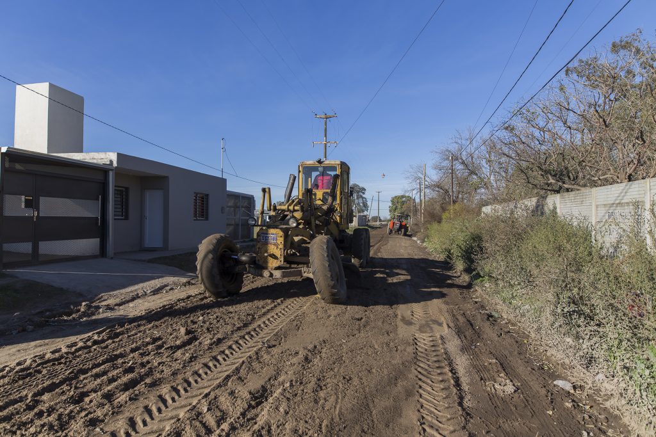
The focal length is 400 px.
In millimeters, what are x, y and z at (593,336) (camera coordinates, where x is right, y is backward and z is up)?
(2917, -4398, -1302)

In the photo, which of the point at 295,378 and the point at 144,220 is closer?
the point at 295,378

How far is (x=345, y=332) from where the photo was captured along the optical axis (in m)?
5.76

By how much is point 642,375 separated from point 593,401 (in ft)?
1.85

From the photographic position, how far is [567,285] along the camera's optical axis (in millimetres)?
5273

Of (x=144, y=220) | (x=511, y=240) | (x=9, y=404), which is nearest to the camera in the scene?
(x=9, y=404)

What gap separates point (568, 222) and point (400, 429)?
6.73 metres

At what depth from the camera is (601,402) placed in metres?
3.82

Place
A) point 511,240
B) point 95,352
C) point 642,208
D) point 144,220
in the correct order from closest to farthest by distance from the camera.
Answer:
1. point 95,352
2. point 642,208
3. point 511,240
4. point 144,220

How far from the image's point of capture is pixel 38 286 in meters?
7.85

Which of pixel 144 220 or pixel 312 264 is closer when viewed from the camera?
pixel 312 264

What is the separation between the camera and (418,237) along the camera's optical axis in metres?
31.9

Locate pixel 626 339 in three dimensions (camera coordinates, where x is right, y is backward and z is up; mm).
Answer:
(2889, -3879, -1173)

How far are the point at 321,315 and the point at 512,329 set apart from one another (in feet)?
9.81

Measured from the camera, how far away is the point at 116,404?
358 centimetres

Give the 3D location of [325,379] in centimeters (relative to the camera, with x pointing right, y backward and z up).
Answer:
(-2, -417, -168)

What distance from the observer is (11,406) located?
139 inches

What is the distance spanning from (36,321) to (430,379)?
234 inches

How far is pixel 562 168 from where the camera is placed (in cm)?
1209

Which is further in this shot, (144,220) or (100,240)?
(144,220)

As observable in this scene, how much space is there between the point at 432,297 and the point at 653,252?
4232 millimetres

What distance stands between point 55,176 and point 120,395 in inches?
340

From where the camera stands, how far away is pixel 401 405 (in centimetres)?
367
